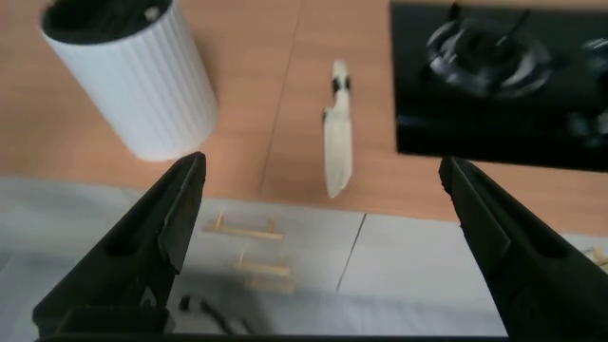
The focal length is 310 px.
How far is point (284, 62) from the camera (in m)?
0.580
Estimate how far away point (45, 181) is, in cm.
48.3
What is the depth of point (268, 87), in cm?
54.8
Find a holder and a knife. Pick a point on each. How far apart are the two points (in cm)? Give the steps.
Holder: at (142, 81), depth ≈ 34.2 cm
Knife: at (338, 142), depth ≈ 47.3 cm
Offset across the image ≈ 23.9 cm
Depth offset = 47.3 − 34.2 = 13.1 cm
Total distance = √(offset across the image² + depth offset²) = √(23.9² + 13.1²) = 27.3 cm
